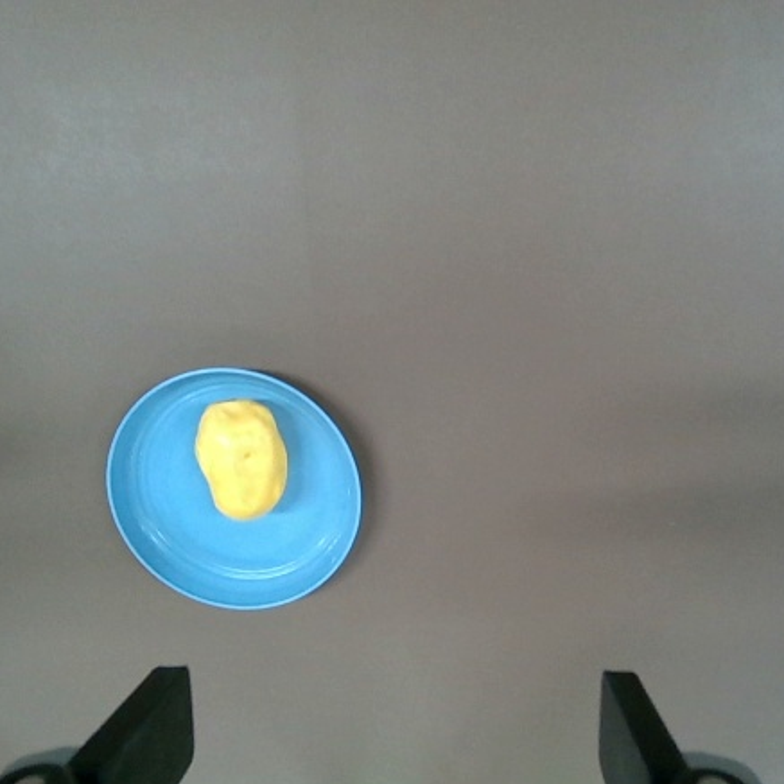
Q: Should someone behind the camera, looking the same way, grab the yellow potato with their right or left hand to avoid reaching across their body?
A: Left
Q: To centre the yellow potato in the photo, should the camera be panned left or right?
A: Left
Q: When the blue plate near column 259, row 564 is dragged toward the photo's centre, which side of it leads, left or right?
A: Right
